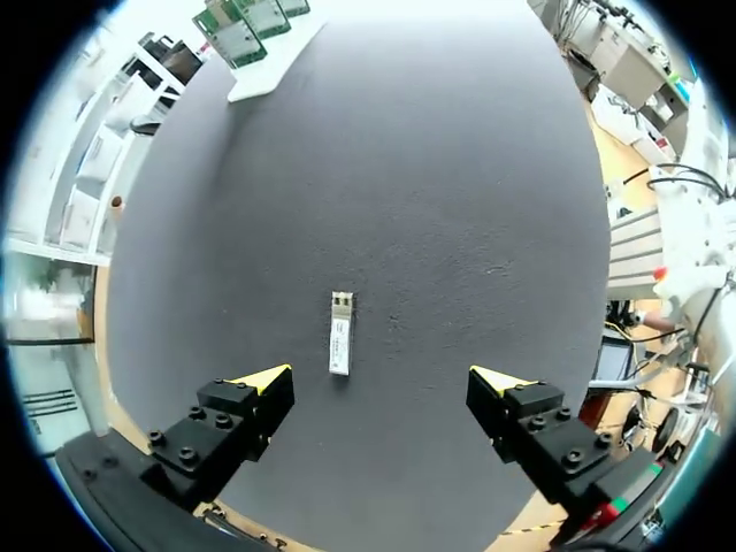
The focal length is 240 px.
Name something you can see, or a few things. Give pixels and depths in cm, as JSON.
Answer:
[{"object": "optical module", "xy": [342, 334], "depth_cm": 15.7}]

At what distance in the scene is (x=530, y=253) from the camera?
15.5 centimetres

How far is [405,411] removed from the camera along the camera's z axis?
15.3 centimetres

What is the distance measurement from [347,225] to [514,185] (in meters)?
0.136

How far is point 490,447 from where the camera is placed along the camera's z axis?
0.142 m

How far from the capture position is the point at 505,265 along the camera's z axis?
15.7 centimetres

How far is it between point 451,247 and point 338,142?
129 millimetres

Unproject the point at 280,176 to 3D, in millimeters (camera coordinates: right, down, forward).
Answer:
(-86, -91, 184)

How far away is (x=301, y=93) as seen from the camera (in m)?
0.194

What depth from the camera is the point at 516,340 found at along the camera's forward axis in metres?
0.151

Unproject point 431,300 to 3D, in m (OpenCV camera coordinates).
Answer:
(0.035, 0.013, 0.160)

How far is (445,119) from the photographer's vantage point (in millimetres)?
172

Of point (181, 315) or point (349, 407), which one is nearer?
point (349, 407)

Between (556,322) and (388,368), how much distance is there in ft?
0.437

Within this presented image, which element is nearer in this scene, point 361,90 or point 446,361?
point 446,361

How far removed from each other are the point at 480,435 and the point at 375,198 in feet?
0.646

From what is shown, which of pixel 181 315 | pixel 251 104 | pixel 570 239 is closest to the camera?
pixel 570 239

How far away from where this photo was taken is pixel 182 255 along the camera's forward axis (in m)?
0.189
